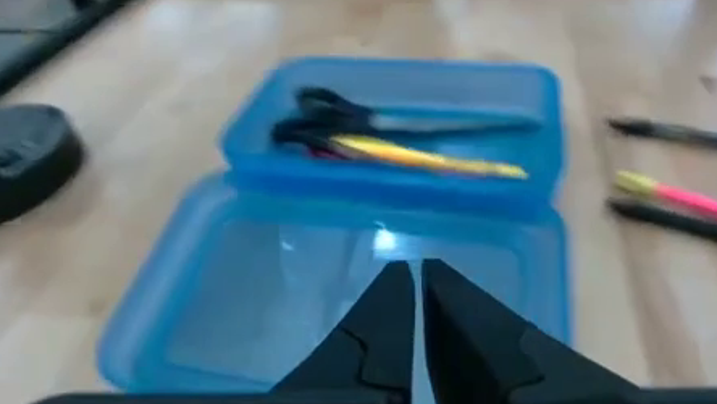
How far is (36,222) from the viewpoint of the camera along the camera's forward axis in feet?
1.188

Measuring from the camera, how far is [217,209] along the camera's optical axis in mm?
325

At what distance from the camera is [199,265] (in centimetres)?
30.6

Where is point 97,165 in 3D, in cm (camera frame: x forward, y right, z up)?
(40.7, -20.4, 2.8)

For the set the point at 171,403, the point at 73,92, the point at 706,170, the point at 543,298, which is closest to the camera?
the point at 171,403

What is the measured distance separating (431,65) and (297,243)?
178 mm

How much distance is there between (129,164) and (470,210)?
267 millimetres

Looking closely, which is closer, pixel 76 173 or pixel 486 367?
pixel 486 367

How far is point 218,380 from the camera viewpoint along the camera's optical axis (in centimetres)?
25.5

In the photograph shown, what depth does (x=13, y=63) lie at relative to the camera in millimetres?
534

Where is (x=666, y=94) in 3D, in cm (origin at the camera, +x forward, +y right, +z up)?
(40.9, 24.4, 8.5)

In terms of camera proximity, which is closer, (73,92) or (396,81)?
(396,81)

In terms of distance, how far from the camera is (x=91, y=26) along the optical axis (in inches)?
24.78

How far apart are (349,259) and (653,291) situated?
16.2 centimetres

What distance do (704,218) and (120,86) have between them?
19.59 inches

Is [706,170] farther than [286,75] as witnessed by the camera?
No

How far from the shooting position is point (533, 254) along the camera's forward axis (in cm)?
28.5

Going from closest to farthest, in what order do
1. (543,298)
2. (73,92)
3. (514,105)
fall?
1. (543,298)
2. (514,105)
3. (73,92)

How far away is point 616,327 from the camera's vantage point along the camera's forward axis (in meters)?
0.258

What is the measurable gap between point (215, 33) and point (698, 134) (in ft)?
1.580

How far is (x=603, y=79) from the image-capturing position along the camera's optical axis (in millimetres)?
435

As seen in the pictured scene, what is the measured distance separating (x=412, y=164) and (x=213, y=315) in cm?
15.9

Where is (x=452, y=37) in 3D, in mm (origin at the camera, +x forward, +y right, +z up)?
(522, 95, 165)
